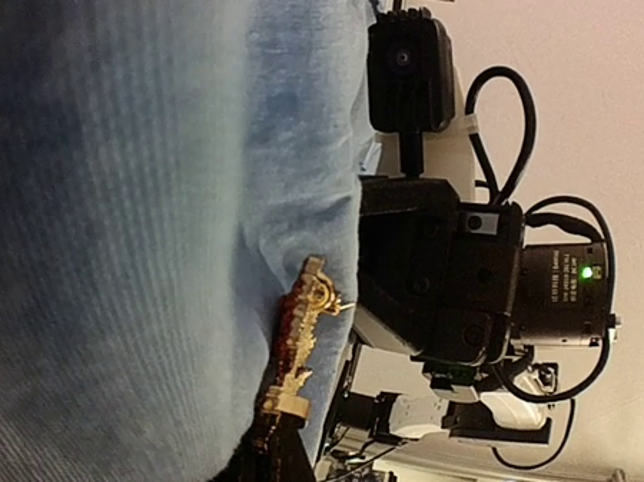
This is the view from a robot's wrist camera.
Is a brooch visible? (yes/no) Answer: yes
Distance of point x=488, y=2 from the lens? Answer: 70.5 cm
Need depth of point x=430, y=148 from the camera. Answer: 21.2 cm
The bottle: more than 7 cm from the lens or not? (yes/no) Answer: not visible
